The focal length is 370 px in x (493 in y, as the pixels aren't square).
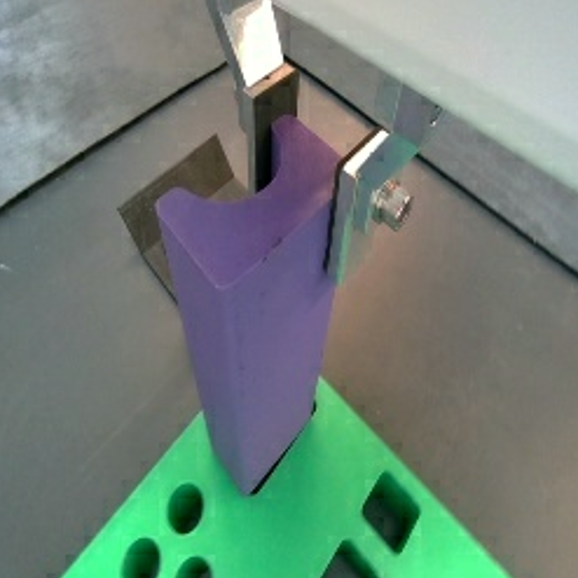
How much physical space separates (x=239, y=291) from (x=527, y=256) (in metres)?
0.352

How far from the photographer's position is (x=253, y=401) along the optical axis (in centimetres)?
15.9

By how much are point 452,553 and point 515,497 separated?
93 millimetres

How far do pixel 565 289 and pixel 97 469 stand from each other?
16.57 inches

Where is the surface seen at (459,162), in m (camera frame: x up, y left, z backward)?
(0.102, -0.183, -0.395)

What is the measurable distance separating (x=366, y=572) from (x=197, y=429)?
0.398ft

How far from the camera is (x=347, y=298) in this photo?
1.113 ft

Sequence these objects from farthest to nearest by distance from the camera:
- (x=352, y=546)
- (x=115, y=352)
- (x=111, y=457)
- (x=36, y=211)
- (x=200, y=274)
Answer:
(x=36, y=211) → (x=115, y=352) → (x=111, y=457) → (x=352, y=546) → (x=200, y=274)

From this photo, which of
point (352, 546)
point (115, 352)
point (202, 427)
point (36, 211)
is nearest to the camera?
point (352, 546)

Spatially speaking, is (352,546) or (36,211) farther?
(36,211)

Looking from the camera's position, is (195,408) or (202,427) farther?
(195,408)

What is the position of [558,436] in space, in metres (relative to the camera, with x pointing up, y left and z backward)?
(-0.085, -0.207, -0.281)

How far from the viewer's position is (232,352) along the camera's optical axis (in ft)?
0.419

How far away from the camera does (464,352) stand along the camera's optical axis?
0.313 metres

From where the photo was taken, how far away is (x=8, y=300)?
13.43 inches

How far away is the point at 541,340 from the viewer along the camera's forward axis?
0.318m

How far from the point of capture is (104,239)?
373mm

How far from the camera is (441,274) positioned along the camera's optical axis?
350 millimetres

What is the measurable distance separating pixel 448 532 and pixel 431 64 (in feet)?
0.667

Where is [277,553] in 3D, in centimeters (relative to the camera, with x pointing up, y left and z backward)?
(-11.1, 0.7, -20.3)

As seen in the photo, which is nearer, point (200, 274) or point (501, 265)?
point (200, 274)

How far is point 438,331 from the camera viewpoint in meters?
0.323

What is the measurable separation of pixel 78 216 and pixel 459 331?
0.392 m
